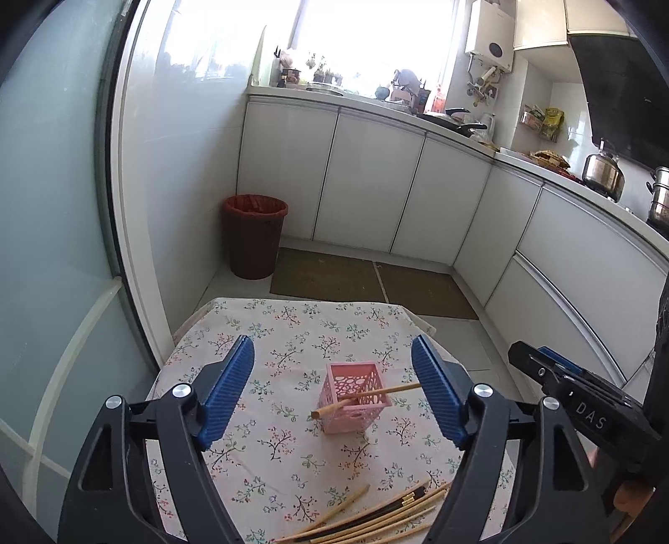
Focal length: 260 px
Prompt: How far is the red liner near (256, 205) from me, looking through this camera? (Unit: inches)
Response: About 42.3 inches.

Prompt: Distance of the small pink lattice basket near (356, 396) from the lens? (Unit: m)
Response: Roughly 0.330 metres from the viewpoint.

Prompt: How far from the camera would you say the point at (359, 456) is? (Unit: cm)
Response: Its depth is about 31.7 centimetres.

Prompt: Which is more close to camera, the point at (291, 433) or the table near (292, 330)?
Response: The point at (291, 433) is closest.

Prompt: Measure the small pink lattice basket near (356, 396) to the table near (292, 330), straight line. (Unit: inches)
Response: Just about 8.6 inches.

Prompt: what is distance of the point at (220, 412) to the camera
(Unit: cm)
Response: It's roughly 7.4 centimetres from the lens.

